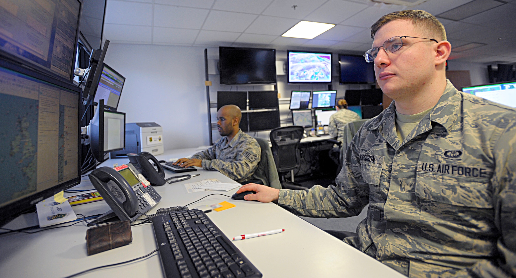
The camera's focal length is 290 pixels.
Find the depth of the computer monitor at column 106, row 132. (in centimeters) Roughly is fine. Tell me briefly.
Around 157 centimetres.
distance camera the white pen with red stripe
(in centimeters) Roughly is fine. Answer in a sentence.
I'd say 72 centimetres.
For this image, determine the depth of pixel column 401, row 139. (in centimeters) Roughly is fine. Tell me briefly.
Somewhere near 81 centimetres.
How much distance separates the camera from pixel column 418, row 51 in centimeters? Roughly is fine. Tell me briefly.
Depth: 77 centimetres.
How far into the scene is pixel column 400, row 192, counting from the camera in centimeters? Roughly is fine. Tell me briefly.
Somewhere near 75 centimetres.
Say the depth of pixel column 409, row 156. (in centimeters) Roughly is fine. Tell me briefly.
76 centimetres or so.
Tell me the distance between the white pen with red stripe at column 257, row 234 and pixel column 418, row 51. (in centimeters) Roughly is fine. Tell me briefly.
Somewhere around 64 centimetres.
